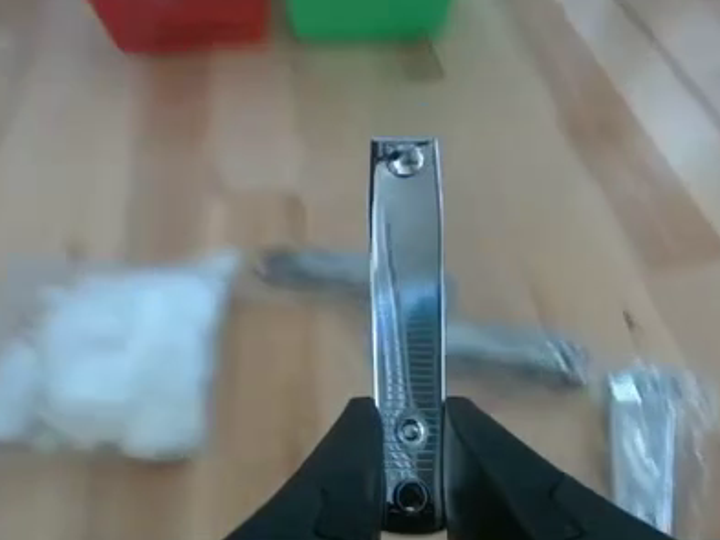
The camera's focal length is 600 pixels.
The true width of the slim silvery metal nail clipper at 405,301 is 1.3 cm.
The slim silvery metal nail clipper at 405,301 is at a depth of 11.2 cm.
